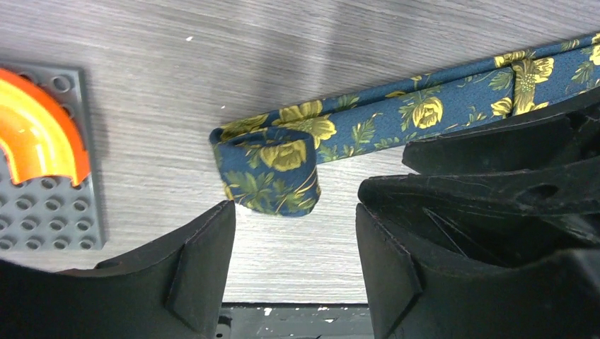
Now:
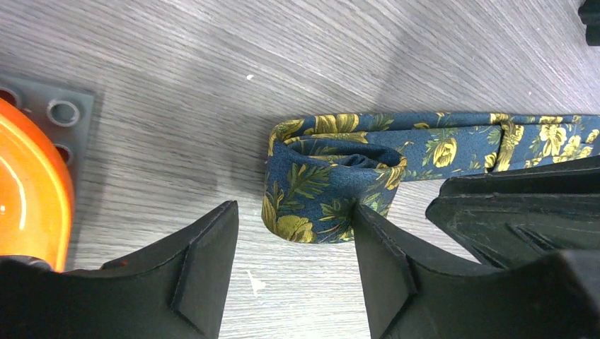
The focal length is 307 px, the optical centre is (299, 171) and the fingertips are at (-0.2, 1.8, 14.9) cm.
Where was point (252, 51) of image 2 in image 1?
[186, 17]
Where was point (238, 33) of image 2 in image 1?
[169, 4]
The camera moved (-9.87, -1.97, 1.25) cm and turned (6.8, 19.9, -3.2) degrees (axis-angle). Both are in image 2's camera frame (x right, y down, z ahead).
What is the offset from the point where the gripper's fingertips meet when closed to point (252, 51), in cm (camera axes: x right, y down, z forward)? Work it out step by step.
Same point in image 1: (186, 17)
Lens distortion: small
Corrected for the turn = (186, 17) rotated by (-6.8, -19.9, 3.2) degrees = (63, 24)
Shift in x = 63 − 252 = -189 px
Pixels from centre = 63 − 299 = -236 px
Depth = (focal length × move right − pixels from centre × move ahead) / shift = (307 × (-9.87) − (-236) × 1.25) / (-189) = (-3030.09 − (-295)) / (-189) = -2735.09 / (-189) = 14.5 cm
Right of the camera = (x − centre x) × depth / focal length = (252 − 299) × 14.5 / 307 = -2.2 cm
Down from the camera = (y − centre y) × depth / focal length = (51 − 171) × 14.5 / 307 = -5.7 cm
Offset = (right, down, depth) − fingertips = (-2.2, -5.7, 14.5) − (-0.2, 1.8, 14.9) = (-2.0, -7.5, -0.4) cm
Between the fingers? no
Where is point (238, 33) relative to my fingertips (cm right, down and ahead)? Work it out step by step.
Same point in image 1: (169, 4)
Lens distortion: small
Corrected for the turn = (169, 4) rotated by (-6.8, -19.9, 3.2) degrees = (41, 5)
Shift in x = 41 − 238 = -197 px
Pixels from centre = 41 − 299 = -258 px
Depth = (focal length × move right − pixels from centre × move ahead) / shift = (307 × (-9.87) − (-258) × 1.25) / (-197) = (-3030.09 − (-322.5)) / (-197) = -2707.59 / (-197) = 13.7 cm
Right of the camera = (x − centre x) × depth / focal length = (238 − 299) × 13.7 / 307 = -2.7 cm
Down from the camera = (y − centre y) × depth / focal length = (33 − 171) × 13.7 / 307 = -6.2 cm
Offset = (right, down, depth) − fingertips = (-2.7, -6.2, 13.7) − (-0.2, 1.8, 14.9) = (-2.5, -8.0, -1.2) cm
Between the fingers? no
